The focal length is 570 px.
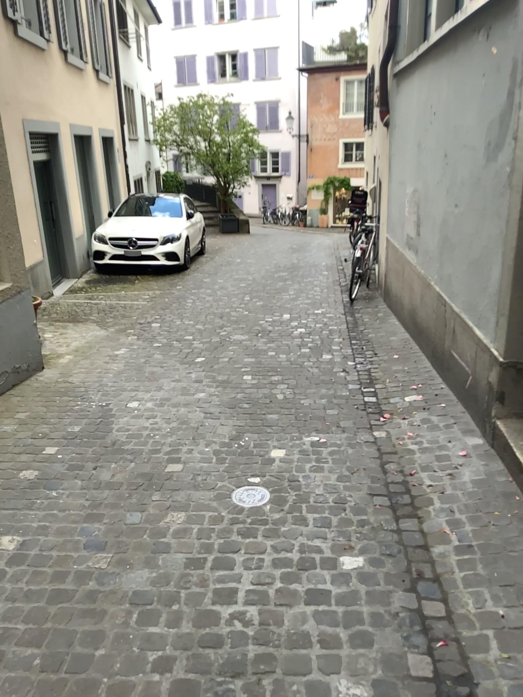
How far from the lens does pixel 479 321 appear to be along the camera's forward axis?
335cm

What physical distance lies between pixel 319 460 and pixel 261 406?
0.87 m

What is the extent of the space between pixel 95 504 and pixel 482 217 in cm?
260

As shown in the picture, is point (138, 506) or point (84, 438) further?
point (84, 438)

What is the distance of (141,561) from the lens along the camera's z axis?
239cm

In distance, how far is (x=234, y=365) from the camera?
4.84 metres

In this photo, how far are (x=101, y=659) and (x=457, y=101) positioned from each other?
12.1ft

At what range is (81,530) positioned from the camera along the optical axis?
2602 millimetres

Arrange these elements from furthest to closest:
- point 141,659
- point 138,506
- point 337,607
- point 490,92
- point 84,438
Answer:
point 84,438 > point 490,92 > point 138,506 > point 337,607 > point 141,659

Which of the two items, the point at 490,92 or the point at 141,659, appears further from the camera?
the point at 490,92

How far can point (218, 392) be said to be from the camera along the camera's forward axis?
428 cm

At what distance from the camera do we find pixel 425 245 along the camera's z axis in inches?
188

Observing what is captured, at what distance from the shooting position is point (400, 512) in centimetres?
272

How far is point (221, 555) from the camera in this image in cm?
242

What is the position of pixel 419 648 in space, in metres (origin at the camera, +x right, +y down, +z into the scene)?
(0.53, 1.03, 1.92)

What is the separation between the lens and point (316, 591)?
86.4 inches

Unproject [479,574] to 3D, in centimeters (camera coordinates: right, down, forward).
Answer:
(86, 92, 225)

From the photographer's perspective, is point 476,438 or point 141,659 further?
point 476,438

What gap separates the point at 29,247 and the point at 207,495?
2903mm

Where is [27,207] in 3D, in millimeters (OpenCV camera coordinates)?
(-1903, -1093, 4688)

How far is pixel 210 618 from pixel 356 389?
8.03 feet

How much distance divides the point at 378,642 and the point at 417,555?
1.77 ft

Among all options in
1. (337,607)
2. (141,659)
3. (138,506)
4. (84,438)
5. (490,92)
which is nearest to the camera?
(141,659)
